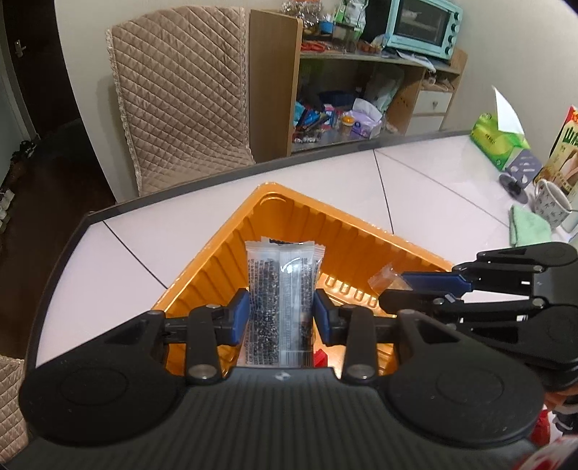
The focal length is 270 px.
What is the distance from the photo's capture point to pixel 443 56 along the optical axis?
0.889m

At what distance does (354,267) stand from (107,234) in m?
0.295

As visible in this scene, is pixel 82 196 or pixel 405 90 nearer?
pixel 405 90

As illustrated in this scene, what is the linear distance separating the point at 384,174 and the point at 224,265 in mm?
292

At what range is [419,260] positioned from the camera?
0.216 m

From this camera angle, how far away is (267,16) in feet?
2.267

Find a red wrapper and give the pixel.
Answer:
(319, 358)

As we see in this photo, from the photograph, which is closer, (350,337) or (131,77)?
(350,337)

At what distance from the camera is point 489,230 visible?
0.334 metres

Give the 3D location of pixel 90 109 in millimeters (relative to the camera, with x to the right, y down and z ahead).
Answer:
(-777, -485, 805)

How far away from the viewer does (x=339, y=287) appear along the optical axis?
26.4 centimetres

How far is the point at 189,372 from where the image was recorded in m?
0.060

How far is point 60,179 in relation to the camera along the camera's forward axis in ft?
4.637

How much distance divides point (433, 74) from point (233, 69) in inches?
36.66

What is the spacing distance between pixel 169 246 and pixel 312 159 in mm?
246

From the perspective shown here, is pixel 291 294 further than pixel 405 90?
No

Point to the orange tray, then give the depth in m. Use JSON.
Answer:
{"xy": [224, 263], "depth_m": 0.221}

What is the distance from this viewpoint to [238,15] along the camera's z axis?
2.048 feet

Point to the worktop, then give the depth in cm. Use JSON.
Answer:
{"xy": [434, 195], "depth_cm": 37.1}

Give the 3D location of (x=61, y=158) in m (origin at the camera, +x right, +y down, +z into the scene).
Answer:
(-1.783, -0.568, 1.570)
